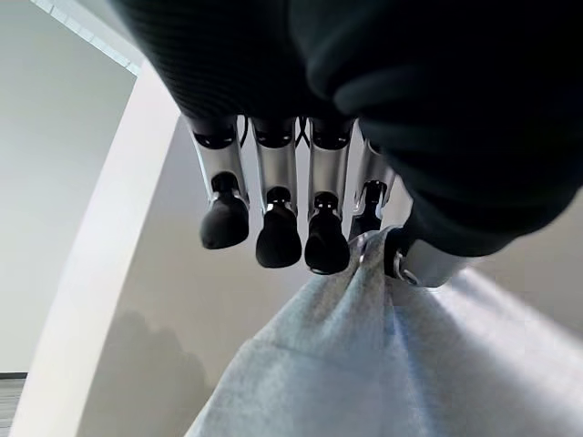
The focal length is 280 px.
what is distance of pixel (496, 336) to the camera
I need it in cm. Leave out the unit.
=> 12.9
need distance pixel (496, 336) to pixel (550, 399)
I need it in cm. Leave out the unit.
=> 2.9
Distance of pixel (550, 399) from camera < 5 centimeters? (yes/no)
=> no
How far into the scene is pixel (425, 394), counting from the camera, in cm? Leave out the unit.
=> 10.4
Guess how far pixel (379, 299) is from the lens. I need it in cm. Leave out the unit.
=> 12.1
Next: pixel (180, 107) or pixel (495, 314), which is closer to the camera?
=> pixel (180, 107)
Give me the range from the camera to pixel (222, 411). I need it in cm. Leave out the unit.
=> 10.3
